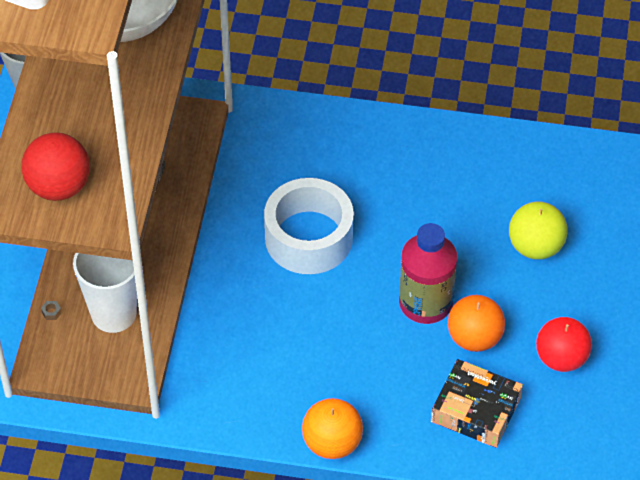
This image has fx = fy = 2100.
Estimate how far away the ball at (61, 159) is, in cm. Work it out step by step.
Real size: about 6.6 cm
Opposite edges: (31, 190), (79, 142)
Size in pixels = sqrt((79 - 31)^2 + (190 - 142)^2) = 68 px
Depth = focal length * real size / size in pixels = 2100 * 6.6 / 68 = 203.8 cm
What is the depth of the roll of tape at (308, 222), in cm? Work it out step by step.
Real size: about 11.1 cm
Opposite edges: (308, 178), (308, 273)
Size in pixels = 273 - 178 = 95 px
Depth = focal length * real size / size in pixels = 2100 * 11.1 / 95 = 245.4 cm
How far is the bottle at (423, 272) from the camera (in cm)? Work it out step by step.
Real size: about 5.9 cm
Opposite edges: (401, 271), (455, 275)
Size in pixels = sqrt((455 - 401)^2 + (275 - 271)^2) = 54 px
Depth = focal length * real size / size in pixels = 2100 * 5.9 / 54 = 229.4 cm
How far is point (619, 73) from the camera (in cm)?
371.6
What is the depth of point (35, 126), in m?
2.13
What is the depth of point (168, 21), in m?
2.21
